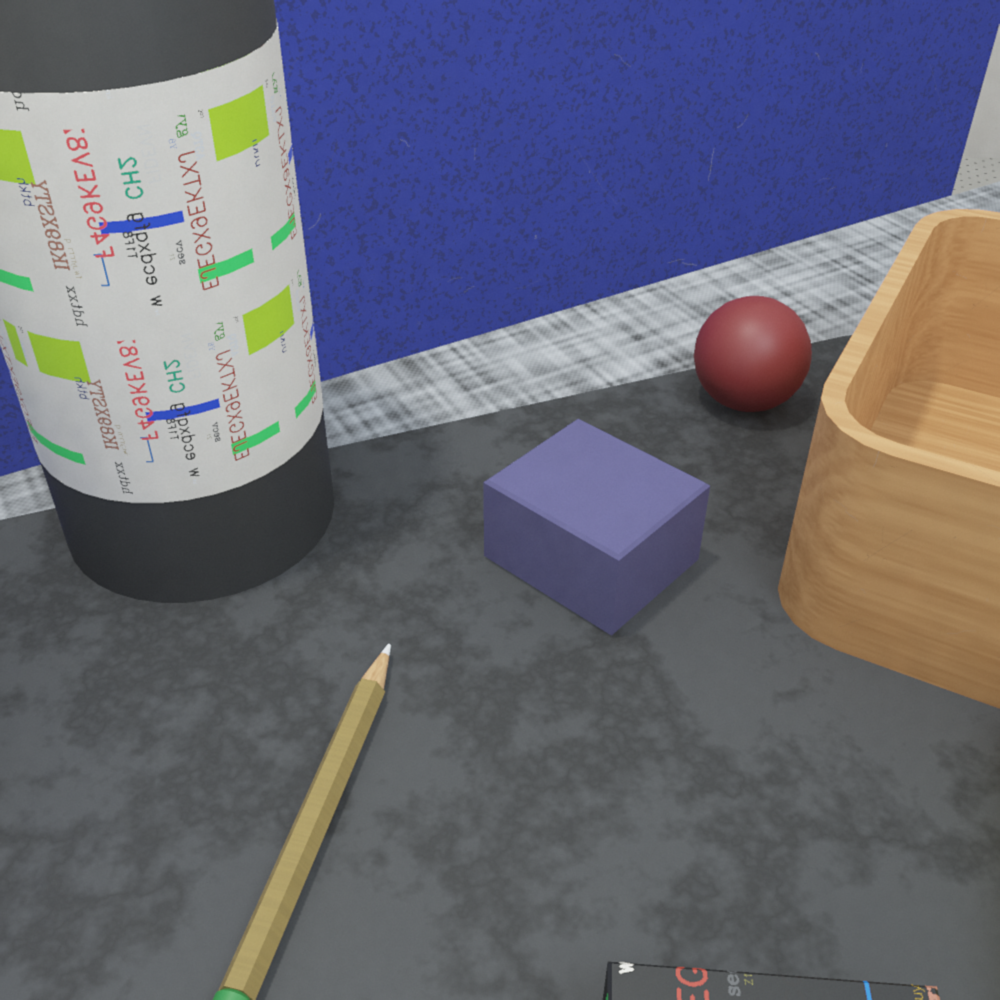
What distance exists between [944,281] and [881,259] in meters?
0.119

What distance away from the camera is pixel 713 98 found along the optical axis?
0.868 metres

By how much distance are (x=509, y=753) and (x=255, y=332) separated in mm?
132

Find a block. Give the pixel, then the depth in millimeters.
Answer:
(594, 523), 316 millimeters

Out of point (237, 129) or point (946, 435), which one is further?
point (946, 435)

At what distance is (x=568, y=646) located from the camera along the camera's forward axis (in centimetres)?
32.2

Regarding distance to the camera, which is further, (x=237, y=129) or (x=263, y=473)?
(x=263, y=473)

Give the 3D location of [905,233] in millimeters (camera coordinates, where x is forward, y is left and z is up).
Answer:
(534, -198, 130)

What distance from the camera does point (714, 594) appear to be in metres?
0.339

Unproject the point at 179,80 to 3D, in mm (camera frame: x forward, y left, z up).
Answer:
(245, 72, 94)

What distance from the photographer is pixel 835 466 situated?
0.955ft

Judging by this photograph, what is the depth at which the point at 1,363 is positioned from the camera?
695mm

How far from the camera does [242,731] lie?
0.298m

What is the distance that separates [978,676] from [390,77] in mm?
569

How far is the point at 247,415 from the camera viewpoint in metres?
0.305

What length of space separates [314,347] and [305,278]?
2.4 cm

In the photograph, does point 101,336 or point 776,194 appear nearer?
point 101,336

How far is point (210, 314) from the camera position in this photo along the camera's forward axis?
0.922 ft
